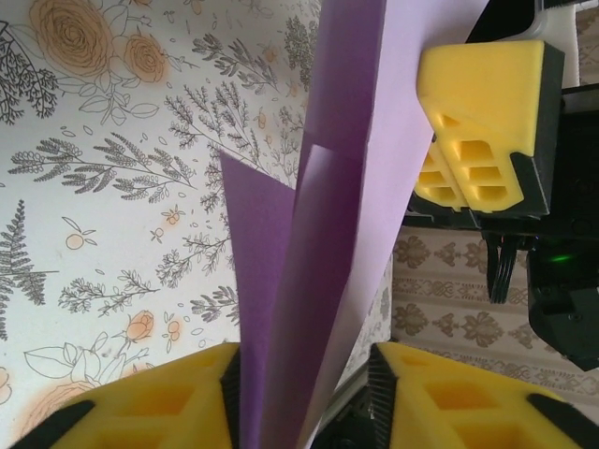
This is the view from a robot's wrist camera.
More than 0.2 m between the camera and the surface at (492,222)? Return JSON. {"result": false}
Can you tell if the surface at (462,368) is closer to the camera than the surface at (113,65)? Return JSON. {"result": true}
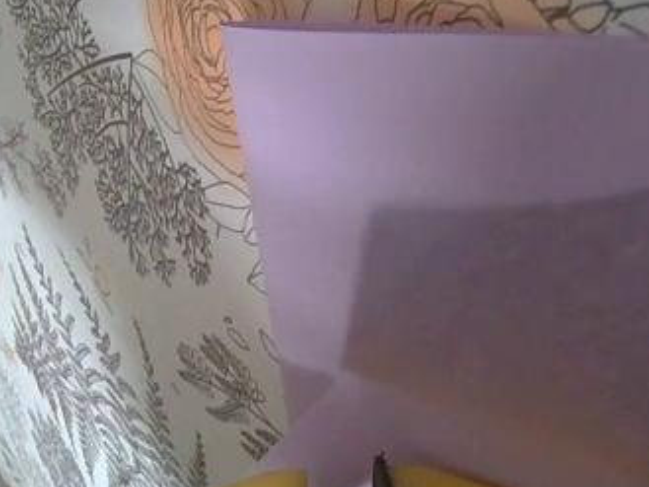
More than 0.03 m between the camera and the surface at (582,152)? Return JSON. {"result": true}
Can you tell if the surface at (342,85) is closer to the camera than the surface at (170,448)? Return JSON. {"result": true}
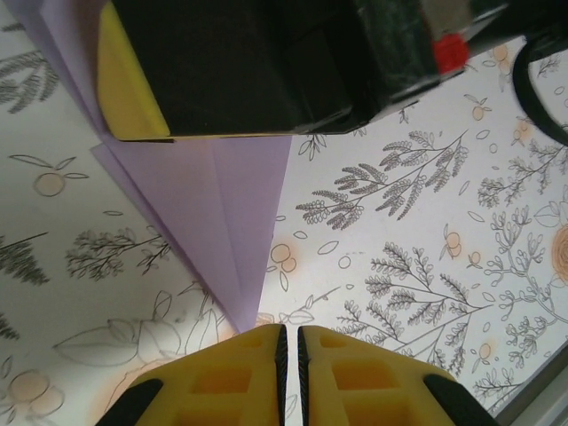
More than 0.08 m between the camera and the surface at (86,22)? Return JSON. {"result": true}
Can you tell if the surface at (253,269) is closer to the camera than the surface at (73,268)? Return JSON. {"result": false}
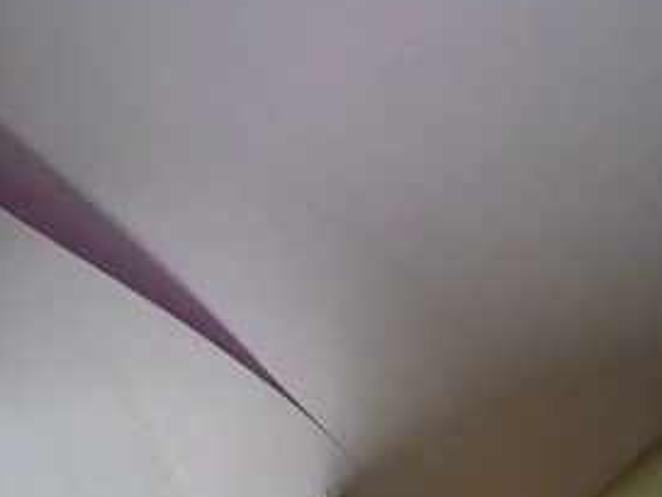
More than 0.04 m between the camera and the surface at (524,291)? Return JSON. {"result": true}
